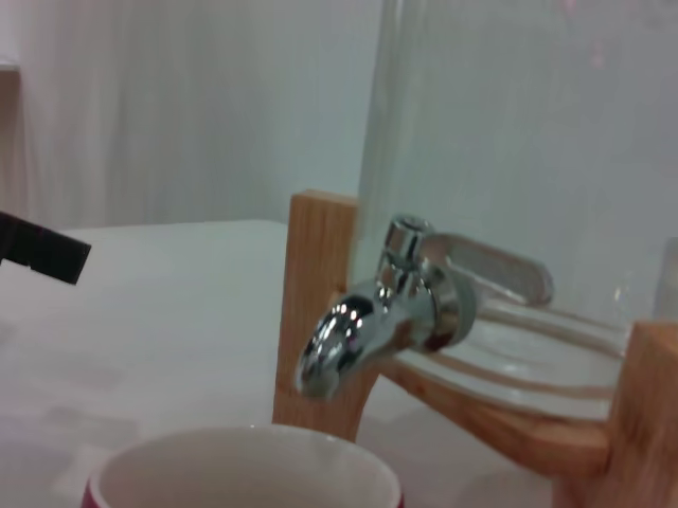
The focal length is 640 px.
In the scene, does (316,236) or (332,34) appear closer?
(316,236)

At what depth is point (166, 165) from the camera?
2.890ft

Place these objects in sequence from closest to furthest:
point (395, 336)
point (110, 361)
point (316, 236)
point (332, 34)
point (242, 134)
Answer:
1. point (395, 336)
2. point (316, 236)
3. point (110, 361)
4. point (332, 34)
5. point (242, 134)

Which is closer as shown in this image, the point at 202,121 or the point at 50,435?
the point at 50,435

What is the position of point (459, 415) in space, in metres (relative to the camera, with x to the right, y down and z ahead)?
(0.041, 0.058, 0.236)

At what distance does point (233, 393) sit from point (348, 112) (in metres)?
0.297

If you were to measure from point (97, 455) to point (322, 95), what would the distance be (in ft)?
1.299

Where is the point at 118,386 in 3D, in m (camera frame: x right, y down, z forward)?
(-0.145, 0.082, 0.409)

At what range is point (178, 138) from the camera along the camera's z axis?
846 millimetres

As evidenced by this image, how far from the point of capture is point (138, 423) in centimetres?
37.7

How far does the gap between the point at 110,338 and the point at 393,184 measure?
32.2 cm

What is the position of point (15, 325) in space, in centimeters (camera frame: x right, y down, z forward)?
(-23.7, 4.9, 46.4)

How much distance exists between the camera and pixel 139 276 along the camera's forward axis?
573 millimetres

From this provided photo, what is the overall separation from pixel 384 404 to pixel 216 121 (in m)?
0.467

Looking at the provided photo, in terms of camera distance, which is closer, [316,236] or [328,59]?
[316,236]

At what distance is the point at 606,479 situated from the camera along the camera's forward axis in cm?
20.6

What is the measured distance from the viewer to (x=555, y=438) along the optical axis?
8.46 inches

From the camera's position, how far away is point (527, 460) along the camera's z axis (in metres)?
0.217

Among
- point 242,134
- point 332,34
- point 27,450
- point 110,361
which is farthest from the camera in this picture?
point 242,134

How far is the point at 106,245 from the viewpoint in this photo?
2.080ft

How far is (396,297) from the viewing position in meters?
0.210

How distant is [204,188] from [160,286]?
0.280m

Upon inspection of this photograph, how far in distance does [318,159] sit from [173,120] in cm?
29.5
